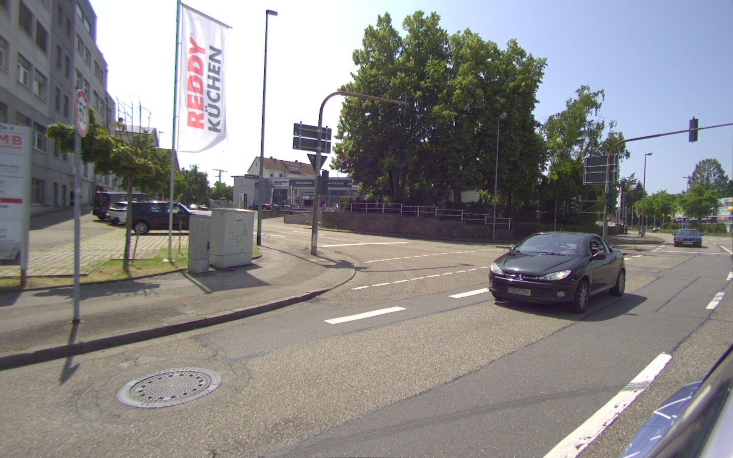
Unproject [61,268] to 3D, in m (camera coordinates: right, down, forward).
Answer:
(-6.85, 0.96, 8.65)

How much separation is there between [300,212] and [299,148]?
146 feet

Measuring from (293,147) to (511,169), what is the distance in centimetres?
2526

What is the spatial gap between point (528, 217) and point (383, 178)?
1584 cm

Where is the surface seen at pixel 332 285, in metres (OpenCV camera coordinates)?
(-0.68, 1.36, 8.84)

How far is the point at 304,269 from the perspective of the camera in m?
11.0

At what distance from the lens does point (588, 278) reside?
6.69 metres

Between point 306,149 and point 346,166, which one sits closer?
point 306,149

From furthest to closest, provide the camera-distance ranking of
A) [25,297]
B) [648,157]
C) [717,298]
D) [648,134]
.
[648,157]
[648,134]
[717,298]
[25,297]

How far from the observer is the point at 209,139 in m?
11.3

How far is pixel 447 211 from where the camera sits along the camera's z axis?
36521 millimetres

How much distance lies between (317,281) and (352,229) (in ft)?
88.5

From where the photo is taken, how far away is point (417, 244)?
22749mm

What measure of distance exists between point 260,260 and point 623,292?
9.66 metres

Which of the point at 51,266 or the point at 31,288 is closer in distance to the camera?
the point at 31,288

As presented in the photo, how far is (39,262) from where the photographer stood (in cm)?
935

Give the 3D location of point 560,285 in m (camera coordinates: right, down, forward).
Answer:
(3.38, 1.00, 6.45)

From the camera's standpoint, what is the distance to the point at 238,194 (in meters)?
60.0

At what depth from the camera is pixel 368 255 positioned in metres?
15.8

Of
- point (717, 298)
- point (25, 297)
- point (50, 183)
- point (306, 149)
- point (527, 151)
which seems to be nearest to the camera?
point (25, 297)

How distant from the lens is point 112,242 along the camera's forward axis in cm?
1454

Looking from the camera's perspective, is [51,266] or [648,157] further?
[648,157]

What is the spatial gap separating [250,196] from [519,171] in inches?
1982
